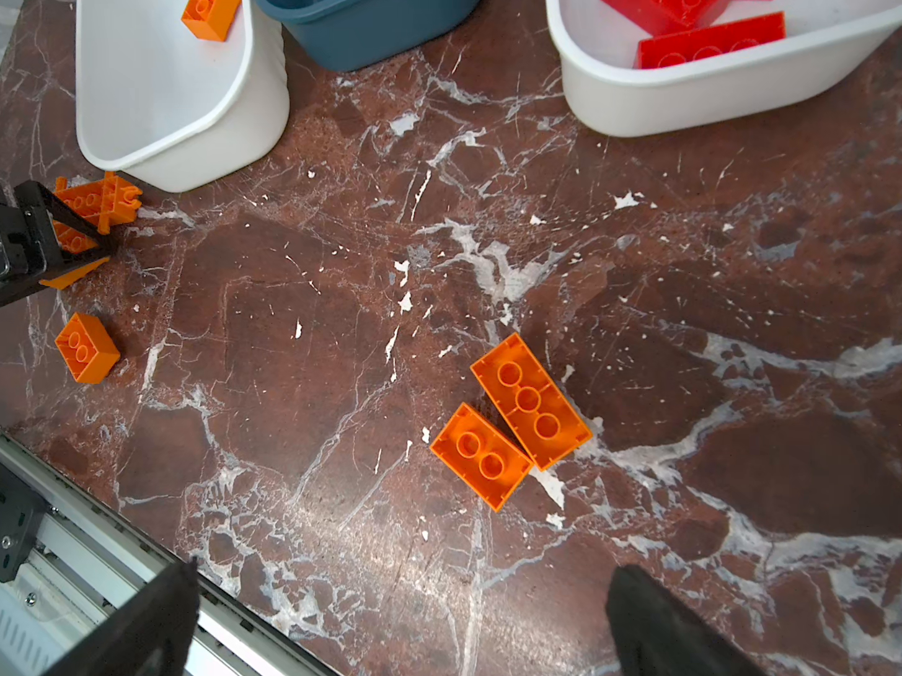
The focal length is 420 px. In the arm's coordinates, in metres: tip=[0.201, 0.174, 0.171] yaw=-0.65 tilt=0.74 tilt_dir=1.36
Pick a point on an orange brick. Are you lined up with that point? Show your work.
Orange brick: pixel (550, 429)
Going straight down, the gripper lands at: (485, 494)
Offset right in the picture ~ 0.035 m
Offset up in the picture ~ 0.032 m
Picture right, in the arm's axes = (cos(yaw), sin(yaw)) = (cos(-0.65), sin(-0.65)) = (0.796, -0.605)
Picture up, in the arm's axes = (-sin(yaw), cos(yaw)) = (0.605, 0.796)
Move = offset right * picture right + offset up * picture up = 0.035 * (0.796, -0.605) + 0.032 * (0.605, 0.796) = (0.047, 0.004) m
Goal = tip + move = (0.201, 0.174) + (0.047, 0.004) = (0.248, 0.178) m
Length of the move = sqrt(0.047**2 + 0.004**2) = 0.047 m
Lined up (within 0.02 m)? 0.047 >= 0.02, so no
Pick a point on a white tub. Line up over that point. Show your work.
White tub: pixel (183, 101)
Going straight down, the gripper lands at: (485, 494)
Offset right in the picture ~ -0.259 m
Offset up in the picture ~ 0.304 m
Picture right, in the arm's axes = (cos(yaw), sin(yaw)) = (cos(-0.65), sin(-0.65)) = (0.796, -0.605)
Picture up, in the arm's axes = (-sin(yaw), cos(yaw)) = (0.605, 0.796)
Move = offset right * picture right + offset up * picture up = -0.259 * (0.796, -0.605) + 0.304 * (0.605, 0.796) = (-0.022, 0.399) m
Goal = tip + move = (0.201, 0.174) + (-0.022, 0.399) = (0.179, 0.573) m
Length of the move = sqrt((-0.022)**2 + 0.399**2) = 0.400 m
Lined up already (within 0.02 m)? 0.400 >= 0.02, so no
